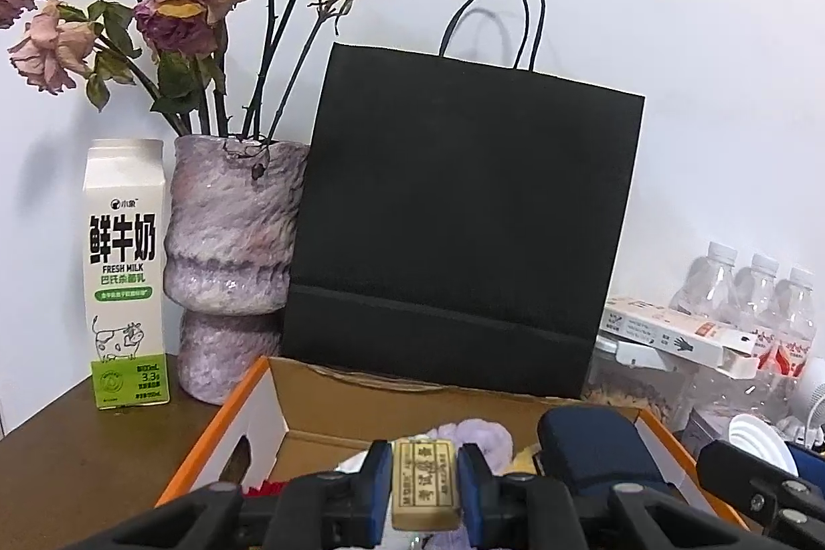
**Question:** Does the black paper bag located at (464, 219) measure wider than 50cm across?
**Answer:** no

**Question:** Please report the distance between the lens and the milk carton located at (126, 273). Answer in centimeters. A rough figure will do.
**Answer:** 36

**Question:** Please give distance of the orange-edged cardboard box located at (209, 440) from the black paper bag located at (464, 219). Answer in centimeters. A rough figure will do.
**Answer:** 24

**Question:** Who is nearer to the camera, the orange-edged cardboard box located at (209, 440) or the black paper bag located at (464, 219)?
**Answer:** orange-edged cardboard box

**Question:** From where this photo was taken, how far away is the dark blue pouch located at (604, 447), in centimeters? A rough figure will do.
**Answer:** 27

